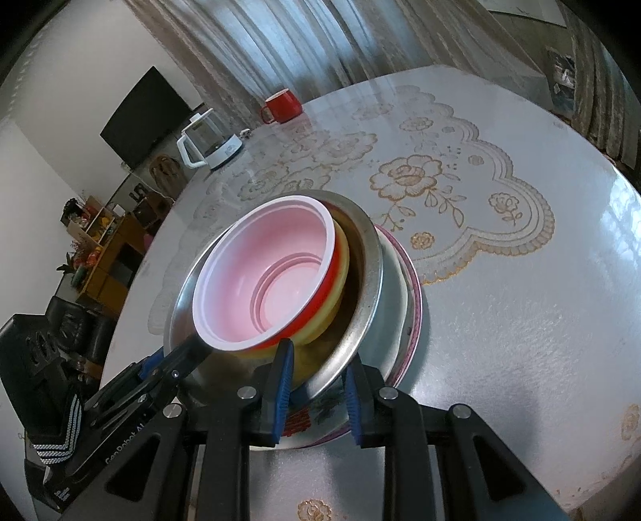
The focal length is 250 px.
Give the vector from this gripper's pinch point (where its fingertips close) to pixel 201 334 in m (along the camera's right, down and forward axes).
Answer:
(-0.071, -0.003, 0.006)

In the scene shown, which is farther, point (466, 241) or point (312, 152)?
point (312, 152)

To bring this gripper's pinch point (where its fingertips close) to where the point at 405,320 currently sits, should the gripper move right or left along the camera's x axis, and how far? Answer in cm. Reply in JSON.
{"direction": "right", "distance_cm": 5.1}

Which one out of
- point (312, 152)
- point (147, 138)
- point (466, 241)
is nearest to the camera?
point (466, 241)

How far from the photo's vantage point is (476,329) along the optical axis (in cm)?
13.7

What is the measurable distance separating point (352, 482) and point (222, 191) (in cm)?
54.3

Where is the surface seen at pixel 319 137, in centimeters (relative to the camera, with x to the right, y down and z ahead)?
(0.7, -27.6, 42.1)

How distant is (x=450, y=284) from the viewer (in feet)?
0.535

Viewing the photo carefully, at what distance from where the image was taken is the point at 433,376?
136 millimetres

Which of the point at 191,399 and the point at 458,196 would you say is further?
the point at 458,196

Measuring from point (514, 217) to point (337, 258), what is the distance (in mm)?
173

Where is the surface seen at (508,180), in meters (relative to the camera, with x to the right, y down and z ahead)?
(0.198, -0.102, 0.179)

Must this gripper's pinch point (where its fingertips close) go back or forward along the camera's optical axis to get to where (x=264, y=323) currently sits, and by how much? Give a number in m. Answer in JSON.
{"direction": "forward", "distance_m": 0.038}

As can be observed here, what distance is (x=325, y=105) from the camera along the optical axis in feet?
1.799

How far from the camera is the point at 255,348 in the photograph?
0.116m

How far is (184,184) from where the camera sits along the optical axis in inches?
80.03

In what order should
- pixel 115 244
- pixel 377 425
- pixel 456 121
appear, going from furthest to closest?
pixel 115 244 > pixel 456 121 > pixel 377 425

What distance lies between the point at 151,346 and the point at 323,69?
181.1cm

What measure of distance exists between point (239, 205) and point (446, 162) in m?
0.329

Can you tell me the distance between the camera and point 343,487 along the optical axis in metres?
0.117

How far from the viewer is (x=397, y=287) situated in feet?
0.466

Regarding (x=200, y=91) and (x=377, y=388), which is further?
(x=200, y=91)

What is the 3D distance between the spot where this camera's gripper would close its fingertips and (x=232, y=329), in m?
0.064

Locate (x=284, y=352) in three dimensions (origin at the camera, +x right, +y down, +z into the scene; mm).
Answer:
(-14, 31, 102)

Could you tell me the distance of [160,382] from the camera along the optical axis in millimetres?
111

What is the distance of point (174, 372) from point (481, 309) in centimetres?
20.4

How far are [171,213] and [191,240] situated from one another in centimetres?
32.0
